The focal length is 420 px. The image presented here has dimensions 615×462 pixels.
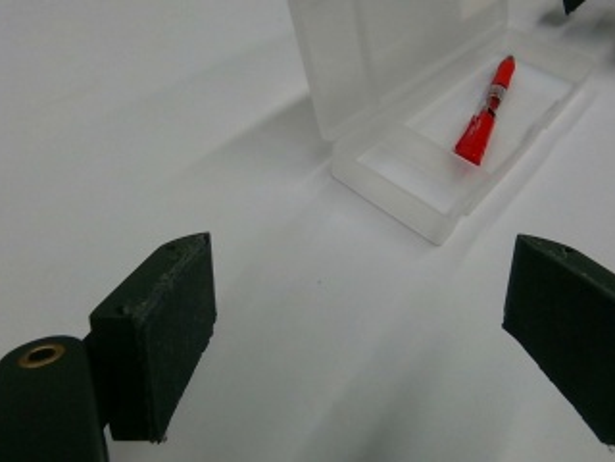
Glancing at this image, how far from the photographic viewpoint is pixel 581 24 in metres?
0.367

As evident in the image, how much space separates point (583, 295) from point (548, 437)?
0.334 ft

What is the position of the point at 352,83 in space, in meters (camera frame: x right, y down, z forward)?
(0.023, -0.075, 0.213)

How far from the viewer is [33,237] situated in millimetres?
194

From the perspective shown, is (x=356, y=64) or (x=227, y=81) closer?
(x=356, y=64)

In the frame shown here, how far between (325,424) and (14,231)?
0.163 metres

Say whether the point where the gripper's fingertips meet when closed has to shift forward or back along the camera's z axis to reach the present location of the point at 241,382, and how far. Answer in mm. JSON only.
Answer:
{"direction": "forward", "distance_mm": 42}

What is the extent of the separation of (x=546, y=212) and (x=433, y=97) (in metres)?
0.112

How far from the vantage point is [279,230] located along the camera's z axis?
0.662 feet

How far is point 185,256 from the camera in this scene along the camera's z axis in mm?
84

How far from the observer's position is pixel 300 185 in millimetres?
222

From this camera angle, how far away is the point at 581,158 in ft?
0.808

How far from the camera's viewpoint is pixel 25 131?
24.0 centimetres

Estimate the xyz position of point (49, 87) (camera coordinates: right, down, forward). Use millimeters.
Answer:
(-163, -90, 268)

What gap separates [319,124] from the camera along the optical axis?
0.206 m

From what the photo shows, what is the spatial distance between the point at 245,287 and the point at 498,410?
11.1cm

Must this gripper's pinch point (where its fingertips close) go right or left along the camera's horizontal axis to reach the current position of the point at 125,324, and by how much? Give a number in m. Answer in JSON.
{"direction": "left", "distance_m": 0.042}

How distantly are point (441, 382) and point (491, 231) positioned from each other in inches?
3.40

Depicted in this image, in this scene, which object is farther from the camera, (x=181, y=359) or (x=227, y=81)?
(x=227, y=81)

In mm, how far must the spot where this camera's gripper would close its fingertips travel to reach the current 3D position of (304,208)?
101

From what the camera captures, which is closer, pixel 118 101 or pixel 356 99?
pixel 356 99

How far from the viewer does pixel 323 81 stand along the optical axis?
19.8 centimetres

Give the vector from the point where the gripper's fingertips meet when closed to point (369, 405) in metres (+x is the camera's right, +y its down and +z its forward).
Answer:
(0.008, 0.056, 0.038)

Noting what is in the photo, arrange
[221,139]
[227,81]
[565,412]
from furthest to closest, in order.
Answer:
1. [227,81]
2. [221,139]
3. [565,412]

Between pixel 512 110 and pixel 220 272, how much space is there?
0.729 feet

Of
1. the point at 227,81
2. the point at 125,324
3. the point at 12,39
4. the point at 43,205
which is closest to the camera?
the point at 125,324

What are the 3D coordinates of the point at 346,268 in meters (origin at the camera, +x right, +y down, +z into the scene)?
(0.018, 0.017, 0.189)
